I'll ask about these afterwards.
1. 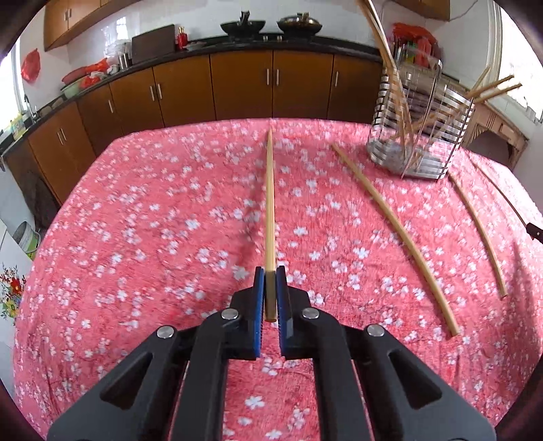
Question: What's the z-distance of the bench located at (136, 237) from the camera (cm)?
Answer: 15.9 cm.

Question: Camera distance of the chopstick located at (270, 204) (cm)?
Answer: 16.6 cm.

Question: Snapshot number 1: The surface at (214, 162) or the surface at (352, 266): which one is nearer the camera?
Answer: The surface at (352, 266).

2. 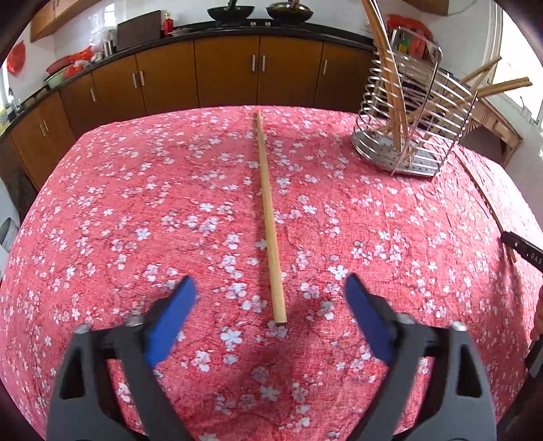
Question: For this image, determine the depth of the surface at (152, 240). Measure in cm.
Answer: 13.2 cm.

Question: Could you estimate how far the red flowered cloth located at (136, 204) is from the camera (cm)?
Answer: 15.3 cm.

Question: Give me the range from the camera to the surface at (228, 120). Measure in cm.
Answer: 24.7 cm.

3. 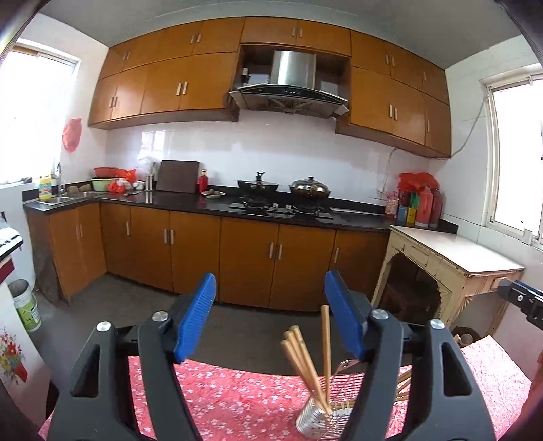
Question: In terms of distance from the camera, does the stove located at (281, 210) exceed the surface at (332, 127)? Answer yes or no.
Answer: No.

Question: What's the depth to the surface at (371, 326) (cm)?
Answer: 7.7 cm.

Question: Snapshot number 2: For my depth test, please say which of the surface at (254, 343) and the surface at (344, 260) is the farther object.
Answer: The surface at (344, 260).

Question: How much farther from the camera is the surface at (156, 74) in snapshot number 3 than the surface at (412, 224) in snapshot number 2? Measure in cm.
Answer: 110.4 cm.

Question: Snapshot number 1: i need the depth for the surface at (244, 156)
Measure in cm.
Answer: 24.2 cm.

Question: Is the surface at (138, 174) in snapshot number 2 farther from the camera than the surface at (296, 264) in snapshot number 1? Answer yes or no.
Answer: Yes.

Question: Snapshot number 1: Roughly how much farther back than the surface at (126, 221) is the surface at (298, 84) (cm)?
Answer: 92.0 cm.

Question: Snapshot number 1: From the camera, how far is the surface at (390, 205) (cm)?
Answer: 19.1 cm.

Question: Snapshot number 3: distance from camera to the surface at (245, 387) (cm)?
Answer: 31.5 cm.

